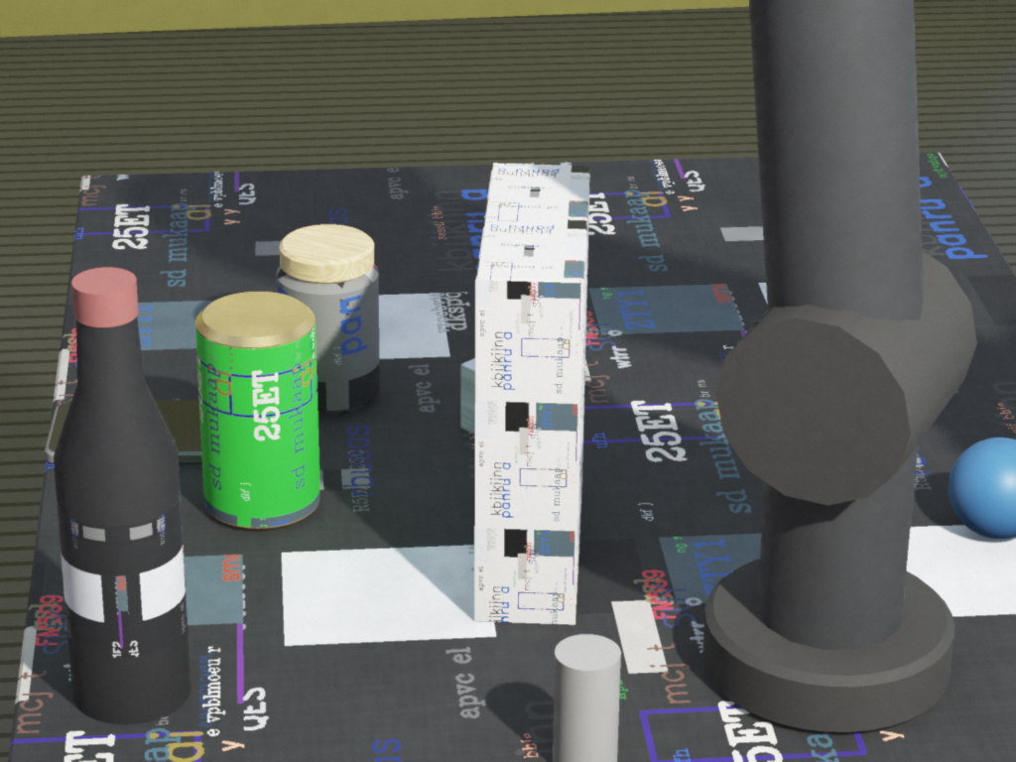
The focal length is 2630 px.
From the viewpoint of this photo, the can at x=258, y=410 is 4.7 ft away.
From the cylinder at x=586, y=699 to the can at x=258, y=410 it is 1.0 ft.
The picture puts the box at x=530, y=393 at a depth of 4.4 ft.
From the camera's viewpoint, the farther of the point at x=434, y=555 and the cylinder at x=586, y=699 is the point at x=434, y=555.
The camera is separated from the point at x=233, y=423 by 4.8 ft.
